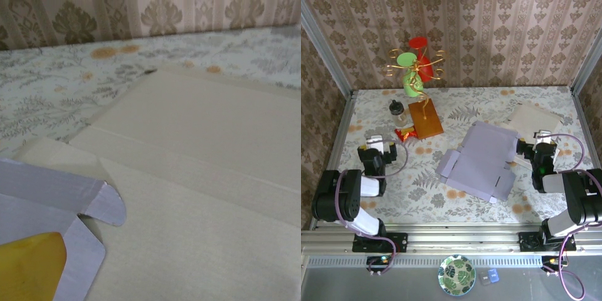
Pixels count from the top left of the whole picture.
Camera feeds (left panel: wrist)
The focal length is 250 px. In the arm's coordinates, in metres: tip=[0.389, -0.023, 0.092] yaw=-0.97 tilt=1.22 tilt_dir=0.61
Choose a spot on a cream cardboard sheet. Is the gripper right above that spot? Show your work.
Cream cardboard sheet: at (200, 144)
Going straight down, the gripper lands at: (189, 286)
Offset right in the picture ≈ 0.014 m
Offset up in the picture ≈ 0.112 m
Picture right, in the arm's axes = (cos(yaw), sin(yaw)) = (cos(-0.97), sin(-0.97)) = (0.565, -0.825)
Picture up, in the arm's axes = (-sin(yaw), cos(yaw)) = (0.825, 0.565)
Move = offset right * picture right + offset up * picture up = 0.014 * (0.565, -0.825) + 0.112 * (0.825, 0.565) = (0.100, 0.052) m
Target = tip + move = (0.389, -0.023) + (0.100, 0.052) = (0.489, 0.029) m
Length of the move = sqrt(0.100^2 + 0.052^2) = 0.113 m
Lined up (within 0.02 m)? 0.113 >= 0.02, so no
